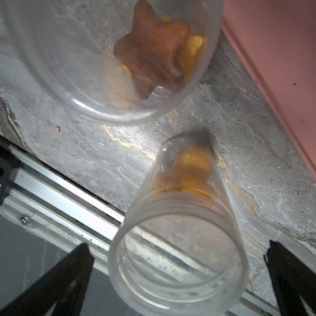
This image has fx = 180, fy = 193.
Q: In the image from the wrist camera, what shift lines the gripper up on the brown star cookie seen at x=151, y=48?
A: Left: 1.8cm, up: 9.0cm.
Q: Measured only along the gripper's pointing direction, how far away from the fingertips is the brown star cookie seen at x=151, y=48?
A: ~5.3cm.
